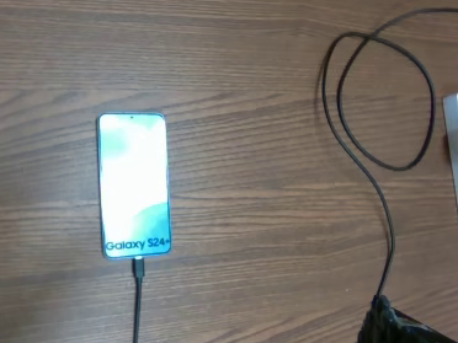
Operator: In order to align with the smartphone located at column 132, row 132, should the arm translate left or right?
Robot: Left.
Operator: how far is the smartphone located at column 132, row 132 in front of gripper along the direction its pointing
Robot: 355 millimetres along the approach axis.
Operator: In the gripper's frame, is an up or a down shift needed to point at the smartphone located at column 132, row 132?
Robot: You'd move down.
